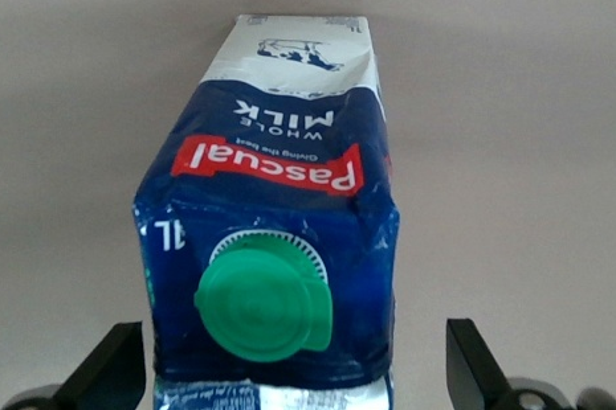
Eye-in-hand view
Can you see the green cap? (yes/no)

Yes

